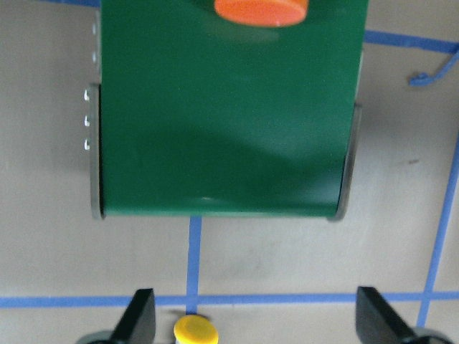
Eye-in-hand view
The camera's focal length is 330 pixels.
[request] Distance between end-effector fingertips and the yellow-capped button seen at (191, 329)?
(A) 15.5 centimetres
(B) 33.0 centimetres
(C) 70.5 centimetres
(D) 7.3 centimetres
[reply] A
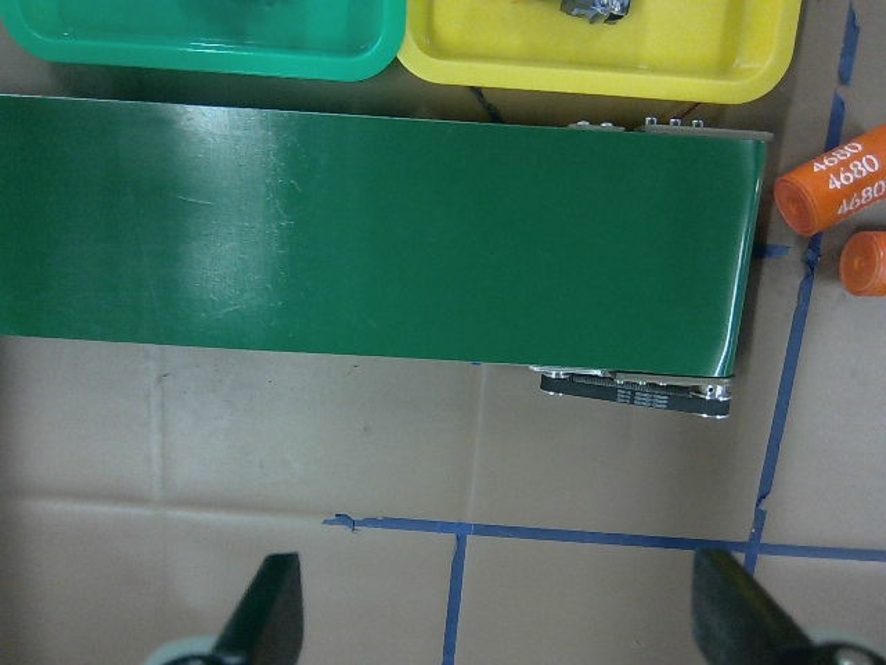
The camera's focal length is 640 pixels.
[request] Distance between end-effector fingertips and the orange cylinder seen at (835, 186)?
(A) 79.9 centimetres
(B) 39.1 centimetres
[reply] B
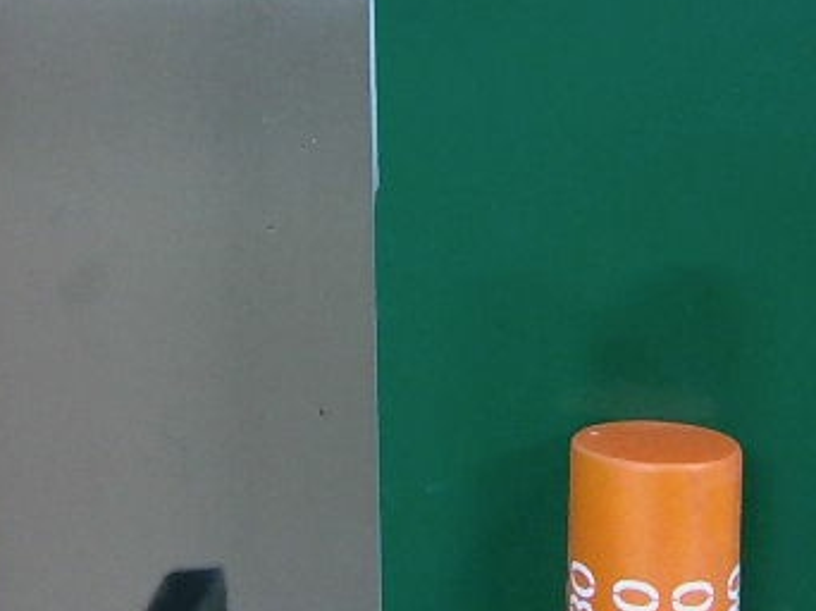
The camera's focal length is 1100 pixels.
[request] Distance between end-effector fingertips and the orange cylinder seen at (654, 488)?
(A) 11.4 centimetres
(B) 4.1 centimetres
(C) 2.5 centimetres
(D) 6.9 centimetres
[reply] A
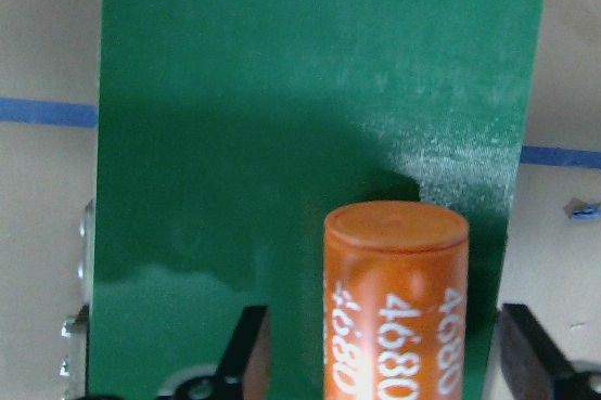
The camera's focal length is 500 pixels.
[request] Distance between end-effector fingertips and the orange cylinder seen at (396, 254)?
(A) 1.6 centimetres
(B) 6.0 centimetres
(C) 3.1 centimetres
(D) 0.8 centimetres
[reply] C
